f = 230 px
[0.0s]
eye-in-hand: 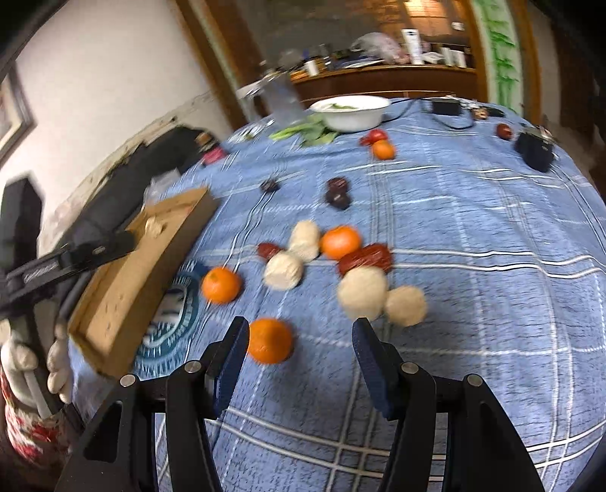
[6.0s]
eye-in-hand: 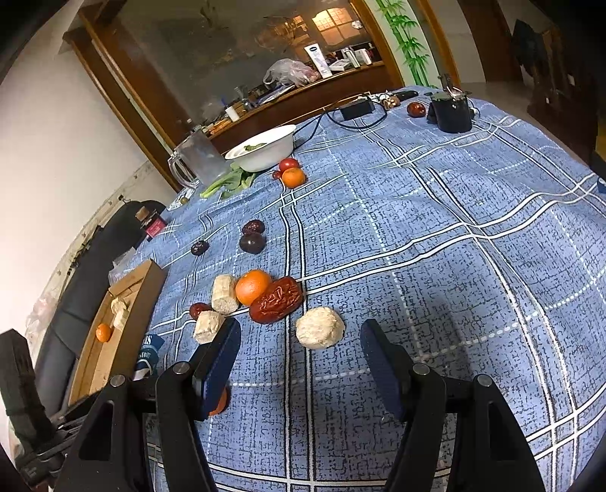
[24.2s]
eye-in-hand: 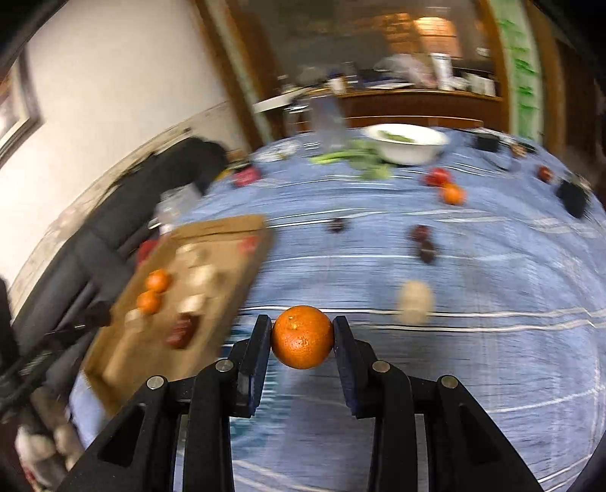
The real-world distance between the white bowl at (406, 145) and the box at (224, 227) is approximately 31.7 centimeters.
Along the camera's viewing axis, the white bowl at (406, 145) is 31.6 centimeters out.
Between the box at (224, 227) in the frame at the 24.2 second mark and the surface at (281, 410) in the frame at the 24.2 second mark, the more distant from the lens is the box at (224, 227) in the frame at the 24.2 second mark.
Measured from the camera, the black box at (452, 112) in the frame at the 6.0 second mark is 21.5 centimeters away.
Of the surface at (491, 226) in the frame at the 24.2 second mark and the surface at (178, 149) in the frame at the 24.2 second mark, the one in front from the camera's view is the surface at (491, 226) in the frame at the 24.2 second mark.
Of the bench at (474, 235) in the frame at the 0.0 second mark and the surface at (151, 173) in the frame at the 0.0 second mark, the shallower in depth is the bench at (474, 235) in the frame at the 0.0 second mark.
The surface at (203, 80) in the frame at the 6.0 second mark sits 93.5 centimeters from the camera.
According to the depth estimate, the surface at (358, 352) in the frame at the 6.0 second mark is 13.4 centimeters from the camera.
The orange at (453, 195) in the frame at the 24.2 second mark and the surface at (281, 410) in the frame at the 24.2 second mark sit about 31.5 centimeters from each other.
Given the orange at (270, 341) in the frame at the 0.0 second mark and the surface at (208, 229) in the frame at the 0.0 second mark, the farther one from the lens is the surface at (208, 229) in the frame at the 0.0 second mark.
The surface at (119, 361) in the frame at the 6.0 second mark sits 20.6 centimeters from the camera.
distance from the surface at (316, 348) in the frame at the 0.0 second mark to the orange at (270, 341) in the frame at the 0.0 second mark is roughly 3.4 centimeters
